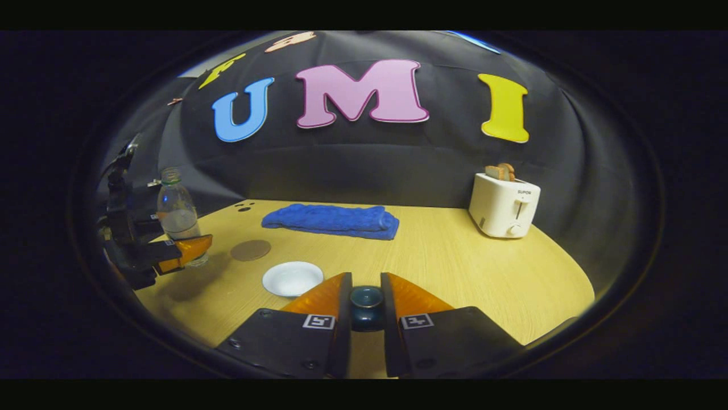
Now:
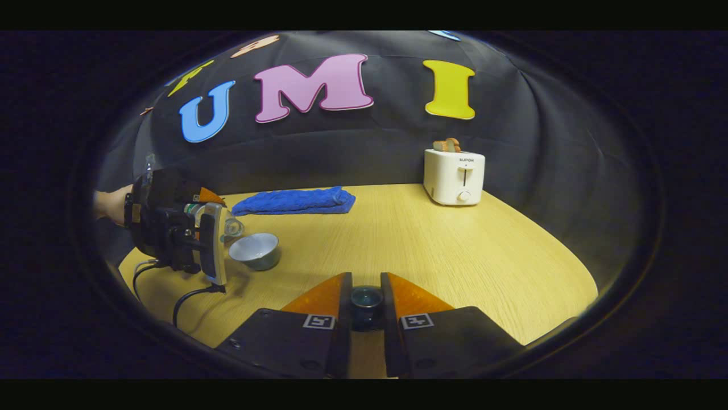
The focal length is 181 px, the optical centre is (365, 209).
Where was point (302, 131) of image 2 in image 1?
[349, 142]
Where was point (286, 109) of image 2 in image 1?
[332, 115]
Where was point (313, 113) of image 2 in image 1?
[362, 122]
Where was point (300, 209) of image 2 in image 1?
[340, 228]
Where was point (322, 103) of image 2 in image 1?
[372, 113]
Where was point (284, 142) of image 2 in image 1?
[327, 151]
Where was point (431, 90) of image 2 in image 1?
[488, 108]
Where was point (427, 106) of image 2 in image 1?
[484, 125]
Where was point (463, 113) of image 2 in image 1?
[518, 136]
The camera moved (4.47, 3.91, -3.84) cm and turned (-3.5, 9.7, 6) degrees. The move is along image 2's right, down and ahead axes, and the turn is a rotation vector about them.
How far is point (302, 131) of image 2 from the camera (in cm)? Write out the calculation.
Match in image 1: (349, 142)
Lens distortion: too large to triangulate
Depth ≈ 51.2 cm
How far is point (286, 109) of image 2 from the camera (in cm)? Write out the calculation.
Match in image 1: (332, 115)
Lens distortion: too large to triangulate
Depth ≈ 45.6 cm
